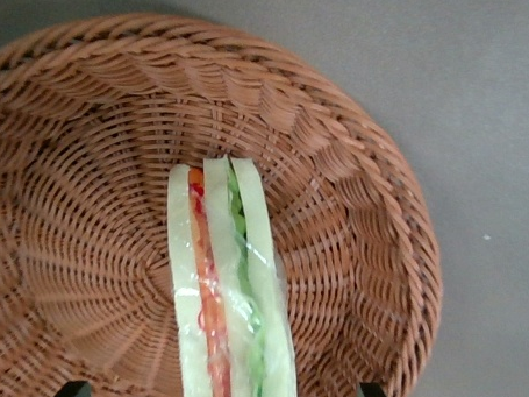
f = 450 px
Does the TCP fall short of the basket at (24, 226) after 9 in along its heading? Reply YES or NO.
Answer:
NO
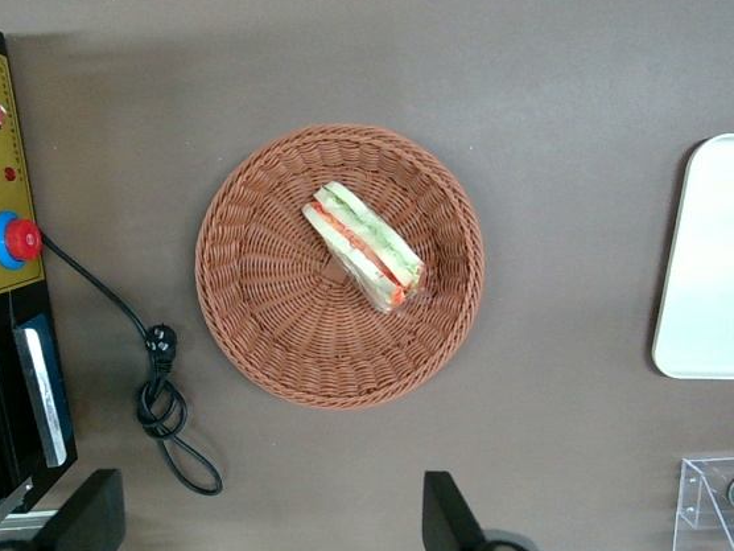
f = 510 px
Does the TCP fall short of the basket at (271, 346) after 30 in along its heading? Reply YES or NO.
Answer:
NO
